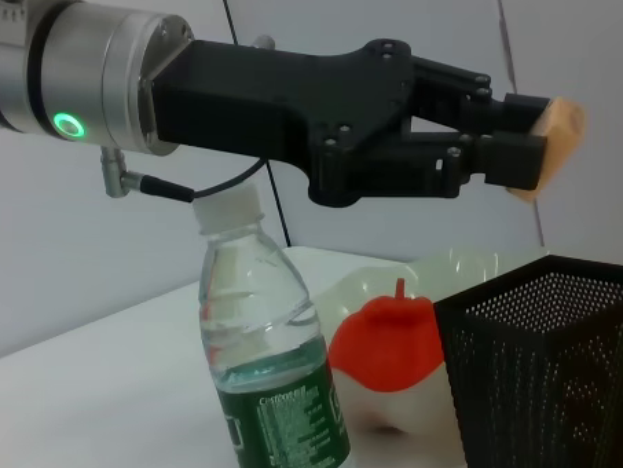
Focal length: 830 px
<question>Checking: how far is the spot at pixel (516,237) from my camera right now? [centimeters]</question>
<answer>approximately 70.1 cm</answer>
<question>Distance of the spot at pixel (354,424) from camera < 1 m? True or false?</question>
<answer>true</answer>
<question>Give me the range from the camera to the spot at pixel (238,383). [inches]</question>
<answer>approximately 15.8 in</answer>
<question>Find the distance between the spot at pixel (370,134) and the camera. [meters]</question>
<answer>approximately 0.299 m</answer>
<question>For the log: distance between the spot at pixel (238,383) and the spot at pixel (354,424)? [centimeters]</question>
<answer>approximately 12.8 cm</answer>
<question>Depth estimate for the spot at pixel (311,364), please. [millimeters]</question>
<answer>approximately 405 mm</answer>
